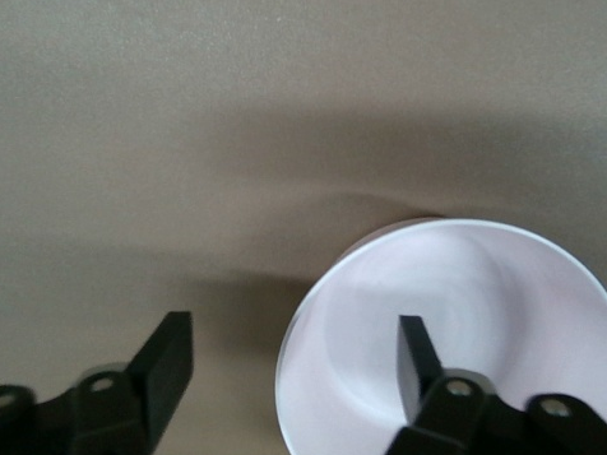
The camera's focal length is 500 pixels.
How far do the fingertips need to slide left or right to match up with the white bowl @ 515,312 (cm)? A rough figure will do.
Right 9 cm

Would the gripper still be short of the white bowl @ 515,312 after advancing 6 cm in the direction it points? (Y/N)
N

